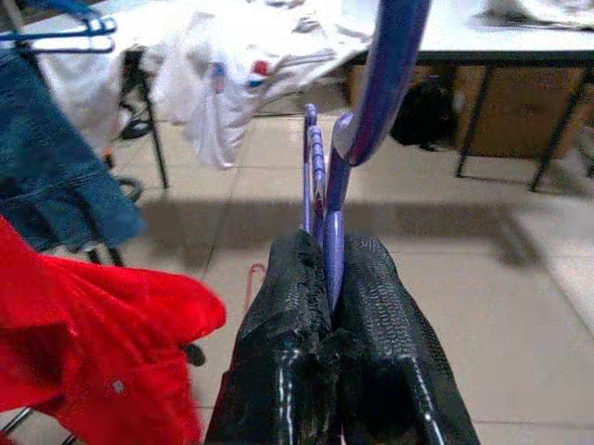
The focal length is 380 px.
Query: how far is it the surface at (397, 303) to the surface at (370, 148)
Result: 2.8 cm
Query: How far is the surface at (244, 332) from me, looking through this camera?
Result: 6.4 cm
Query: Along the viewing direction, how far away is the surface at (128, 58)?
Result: 66.4 cm
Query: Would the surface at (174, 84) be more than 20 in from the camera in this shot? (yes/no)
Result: Yes
